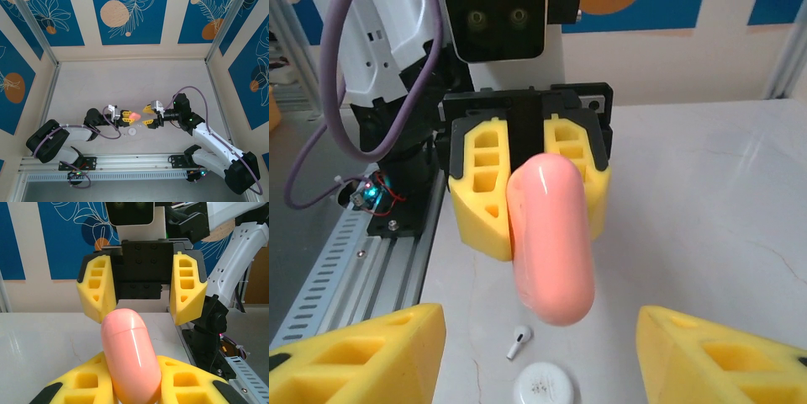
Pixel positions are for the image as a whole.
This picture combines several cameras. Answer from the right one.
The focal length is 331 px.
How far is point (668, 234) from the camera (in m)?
0.41
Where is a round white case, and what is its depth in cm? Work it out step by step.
Position in the image: (544, 389)
Endpoints: (515, 382), (571, 382)
Apparent size = 571 - 515 = 56 px
True size ≈ 4.7 cm
Distance = focal length · true size / apparent size = 331 · 4.7 / 56 = 27.8 cm
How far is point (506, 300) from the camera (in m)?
0.34
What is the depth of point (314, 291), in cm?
35.7
